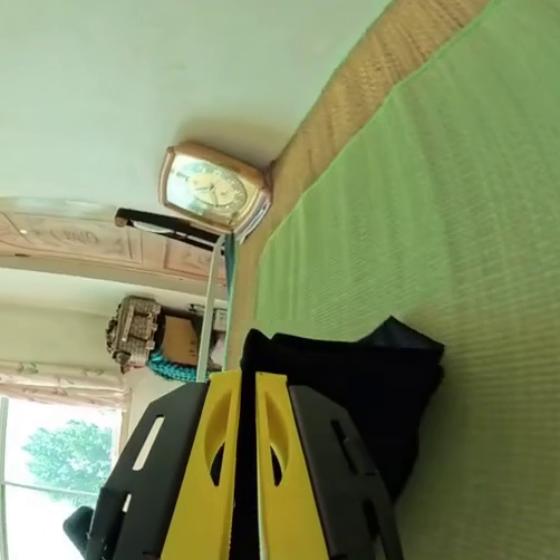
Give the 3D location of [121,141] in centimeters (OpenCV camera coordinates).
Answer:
(-48.7, -48.2, 92.8)

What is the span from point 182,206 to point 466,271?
107.1 cm

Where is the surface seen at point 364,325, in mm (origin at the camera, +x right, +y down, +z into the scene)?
(119, 59, 437)

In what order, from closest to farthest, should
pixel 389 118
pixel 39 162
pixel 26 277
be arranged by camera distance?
1. pixel 389 118
2. pixel 39 162
3. pixel 26 277

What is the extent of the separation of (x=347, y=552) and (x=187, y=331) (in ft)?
8.521

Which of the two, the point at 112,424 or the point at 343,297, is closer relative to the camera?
the point at 343,297

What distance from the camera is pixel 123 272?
2085 mm

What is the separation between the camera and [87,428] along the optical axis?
2.557 meters

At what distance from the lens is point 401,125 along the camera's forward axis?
1.494 ft

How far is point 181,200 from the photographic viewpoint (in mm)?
1147

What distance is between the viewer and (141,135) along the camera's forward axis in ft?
3.009

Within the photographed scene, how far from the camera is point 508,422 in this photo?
203 millimetres

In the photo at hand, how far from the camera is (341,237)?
55.4cm

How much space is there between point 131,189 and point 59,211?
1.764ft

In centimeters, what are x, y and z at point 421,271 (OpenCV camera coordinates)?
(16.6, -1.7, 36.1)

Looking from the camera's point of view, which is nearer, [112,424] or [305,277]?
[305,277]

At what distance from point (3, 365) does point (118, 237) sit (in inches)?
84.83

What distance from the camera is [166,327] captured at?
243.7 centimetres

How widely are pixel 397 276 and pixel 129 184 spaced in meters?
1.094

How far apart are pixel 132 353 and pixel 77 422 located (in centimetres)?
132.5

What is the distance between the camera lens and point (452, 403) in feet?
0.862

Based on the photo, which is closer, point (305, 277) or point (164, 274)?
point (305, 277)

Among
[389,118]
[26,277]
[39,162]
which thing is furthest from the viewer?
[26,277]
